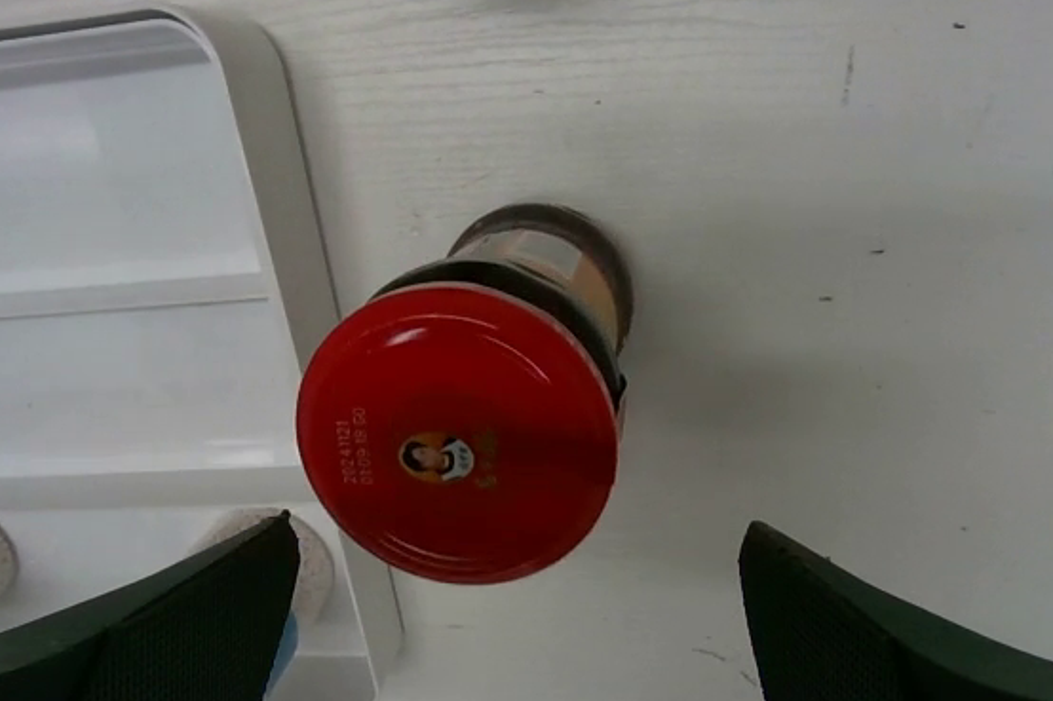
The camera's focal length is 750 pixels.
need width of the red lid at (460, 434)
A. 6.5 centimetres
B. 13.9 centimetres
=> A
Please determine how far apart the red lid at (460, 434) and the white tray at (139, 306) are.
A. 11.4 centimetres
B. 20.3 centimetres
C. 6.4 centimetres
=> B
